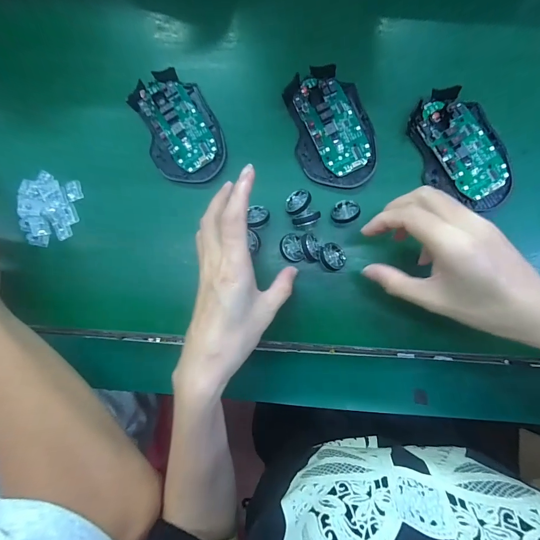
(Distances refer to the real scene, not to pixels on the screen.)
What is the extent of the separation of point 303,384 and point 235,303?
0.133 metres

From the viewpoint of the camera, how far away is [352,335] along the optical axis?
295 mm

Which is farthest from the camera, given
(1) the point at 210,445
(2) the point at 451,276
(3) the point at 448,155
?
(3) the point at 448,155

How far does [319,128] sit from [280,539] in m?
0.309

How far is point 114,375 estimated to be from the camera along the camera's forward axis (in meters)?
0.344

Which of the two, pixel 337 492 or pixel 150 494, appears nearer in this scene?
pixel 337 492

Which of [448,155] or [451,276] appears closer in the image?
[451,276]

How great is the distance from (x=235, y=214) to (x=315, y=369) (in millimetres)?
178

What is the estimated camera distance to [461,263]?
19.6 centimetres

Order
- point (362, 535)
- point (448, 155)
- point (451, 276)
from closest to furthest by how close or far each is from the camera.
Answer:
point (362, 535), point (451, 276), point (448, 155)

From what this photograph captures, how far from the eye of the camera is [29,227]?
30.5 cm

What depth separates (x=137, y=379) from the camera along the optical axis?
378mm

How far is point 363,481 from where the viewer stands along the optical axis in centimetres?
18.9

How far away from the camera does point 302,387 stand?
0.956 ft

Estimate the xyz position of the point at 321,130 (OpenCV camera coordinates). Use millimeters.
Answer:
(49, -132, 281)

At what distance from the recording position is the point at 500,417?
273mm

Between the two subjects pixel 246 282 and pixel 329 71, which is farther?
pixel 329 71

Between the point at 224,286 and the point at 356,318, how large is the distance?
15.0 cm

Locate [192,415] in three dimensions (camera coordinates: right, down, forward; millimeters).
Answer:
(-56, 105, 214)

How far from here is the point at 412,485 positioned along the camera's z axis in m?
0.191

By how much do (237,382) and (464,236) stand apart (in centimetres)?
21.3

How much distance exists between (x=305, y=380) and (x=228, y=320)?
0.131 meters

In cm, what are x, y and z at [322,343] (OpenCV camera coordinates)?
(5.2, 7.3, 29.2)
